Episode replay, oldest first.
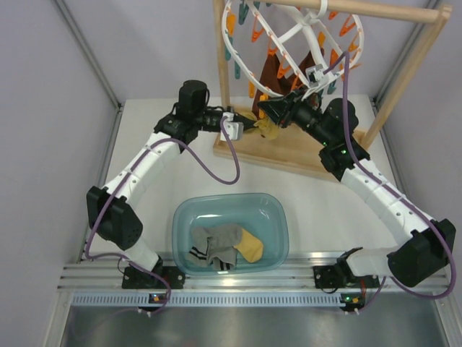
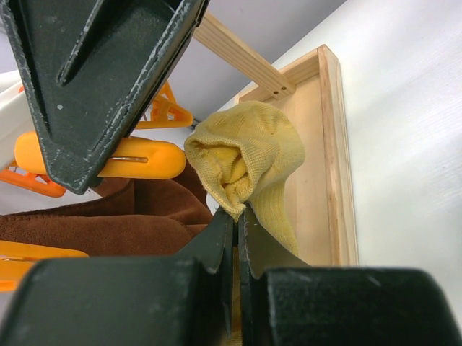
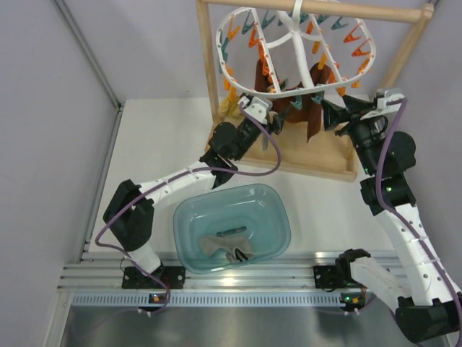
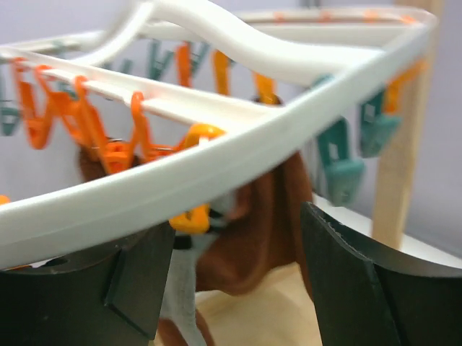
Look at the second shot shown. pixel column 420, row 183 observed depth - 15.0 in
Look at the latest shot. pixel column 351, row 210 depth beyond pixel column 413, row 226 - 3.7 in
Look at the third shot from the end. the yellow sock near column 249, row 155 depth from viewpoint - 5.2 in
